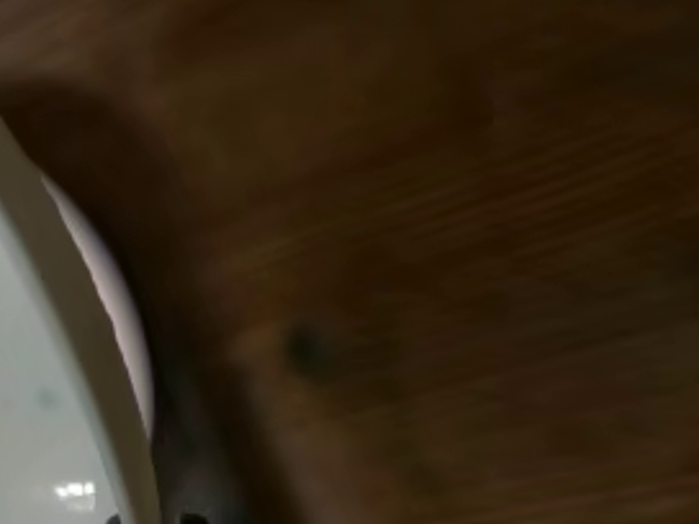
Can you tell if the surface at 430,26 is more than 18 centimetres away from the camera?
Yes
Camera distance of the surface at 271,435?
Approx. 28 centimetres
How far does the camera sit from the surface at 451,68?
Approx. 25 centimetres
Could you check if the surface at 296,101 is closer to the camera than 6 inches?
No
